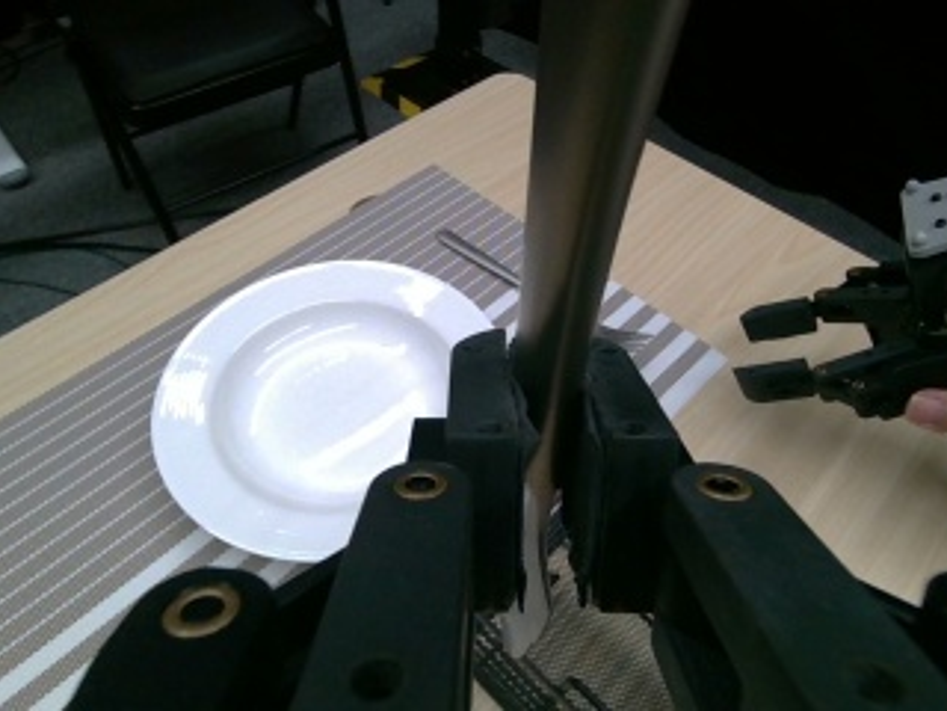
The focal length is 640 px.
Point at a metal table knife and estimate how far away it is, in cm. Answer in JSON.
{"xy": [587, 179], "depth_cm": 6.4}
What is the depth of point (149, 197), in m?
1.128
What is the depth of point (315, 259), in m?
0.496
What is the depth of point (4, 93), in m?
1.705
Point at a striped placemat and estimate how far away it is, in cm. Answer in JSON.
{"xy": [1, 502], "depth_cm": 37.0}
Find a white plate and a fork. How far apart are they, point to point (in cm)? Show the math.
White plate: at (300, 401), depth ≈ 40.8 cm
Fork: at (492, 265), depth ≈ 49.4 cm
Gap across the image ≈ 15.8 cm
Depth gap = 49.4 − 40.8 = 8.6 cm
Straight-line distance = √(gap across the image² + depth gap²) = √(15.8² + 8.6²) = 18.0 cm
